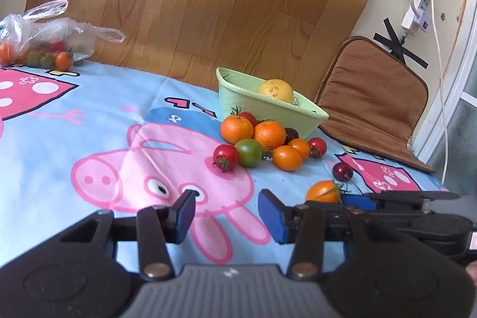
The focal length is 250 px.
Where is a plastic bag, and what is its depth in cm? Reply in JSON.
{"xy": [52, 43], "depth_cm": 31.0}
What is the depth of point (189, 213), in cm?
12.8
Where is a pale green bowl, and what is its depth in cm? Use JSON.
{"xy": [238, 88], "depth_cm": 31.2}
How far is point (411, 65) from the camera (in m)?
0.535
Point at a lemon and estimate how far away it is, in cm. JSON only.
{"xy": [277, 88], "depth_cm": 43.0}
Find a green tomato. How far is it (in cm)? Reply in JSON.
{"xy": [249, 149], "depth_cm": 24.7}
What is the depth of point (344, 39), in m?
0.494
